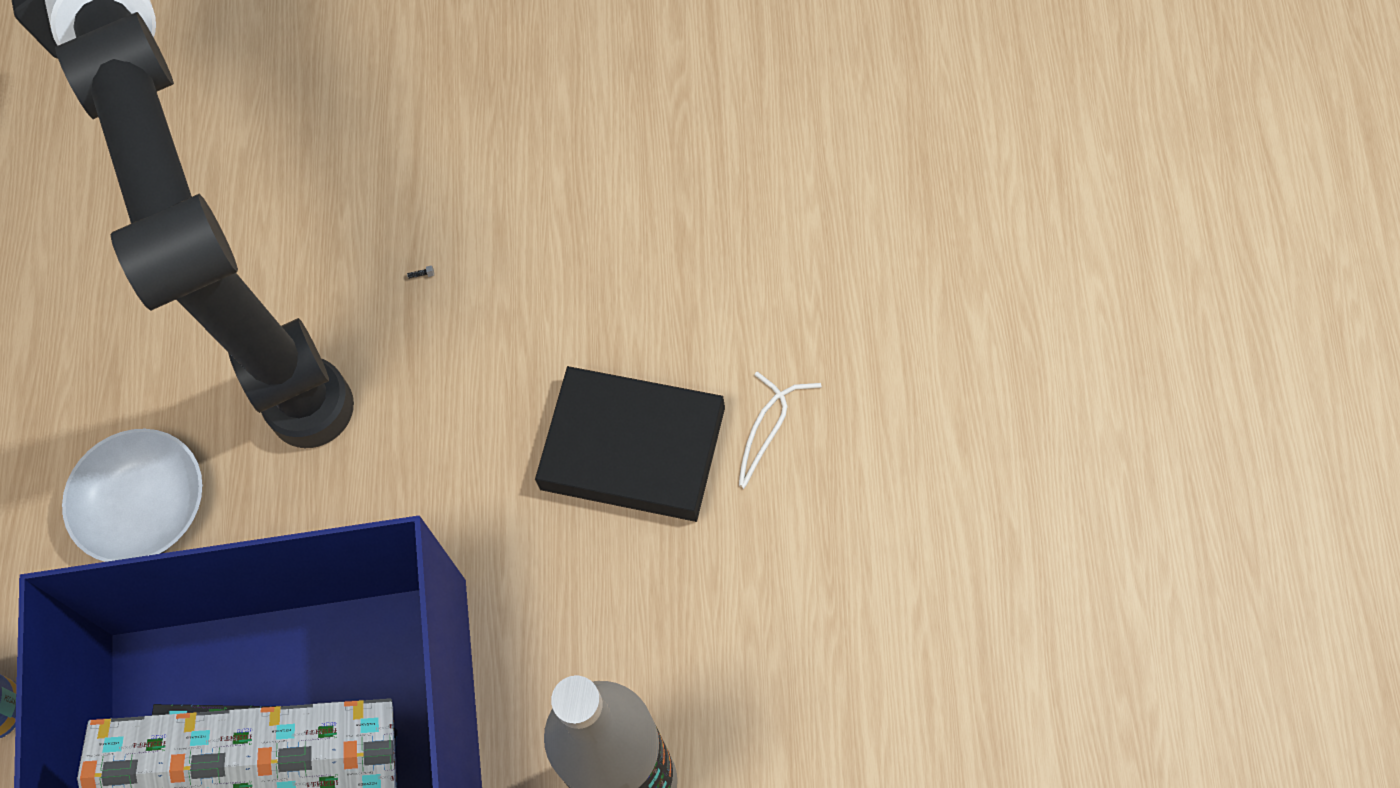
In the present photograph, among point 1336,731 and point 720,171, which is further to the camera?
point 720,171

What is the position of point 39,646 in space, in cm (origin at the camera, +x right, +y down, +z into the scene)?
(-49.1, 18.8, 127.7)

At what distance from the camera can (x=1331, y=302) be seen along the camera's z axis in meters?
1.458

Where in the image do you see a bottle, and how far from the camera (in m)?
(605, 738), 1.125 m

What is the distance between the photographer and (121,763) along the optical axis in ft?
3.843

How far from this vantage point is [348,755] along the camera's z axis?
1189 mm

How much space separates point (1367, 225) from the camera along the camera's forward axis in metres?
1.483

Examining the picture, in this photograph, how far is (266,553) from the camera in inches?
50.64

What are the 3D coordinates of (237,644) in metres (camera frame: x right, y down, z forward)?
(-0.380, 0.206, 1.412)

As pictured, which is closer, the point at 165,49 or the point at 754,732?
the point at 754,732

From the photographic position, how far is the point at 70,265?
156.3cm

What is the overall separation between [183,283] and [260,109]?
1.763 feet

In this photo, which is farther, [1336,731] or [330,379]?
[330,379]

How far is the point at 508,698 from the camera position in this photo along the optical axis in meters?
1.381

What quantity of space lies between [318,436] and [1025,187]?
652mm

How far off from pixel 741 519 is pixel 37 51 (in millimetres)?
833

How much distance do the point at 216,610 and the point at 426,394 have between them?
25.2cm

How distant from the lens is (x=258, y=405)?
1384mm
